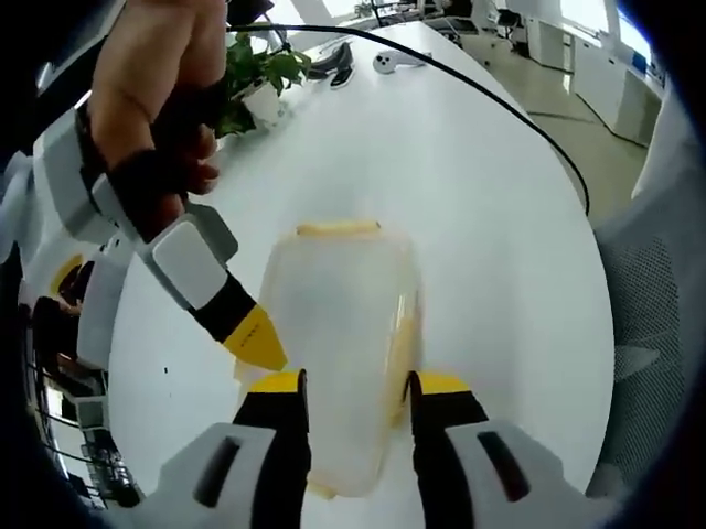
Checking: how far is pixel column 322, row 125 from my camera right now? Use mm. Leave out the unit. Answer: 378
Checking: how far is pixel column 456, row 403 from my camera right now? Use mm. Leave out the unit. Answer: 72
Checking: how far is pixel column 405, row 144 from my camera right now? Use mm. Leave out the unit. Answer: 279
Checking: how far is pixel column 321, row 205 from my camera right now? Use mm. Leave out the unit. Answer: 280
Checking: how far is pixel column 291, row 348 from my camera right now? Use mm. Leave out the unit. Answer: 213
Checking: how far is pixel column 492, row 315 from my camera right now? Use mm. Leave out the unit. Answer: 165
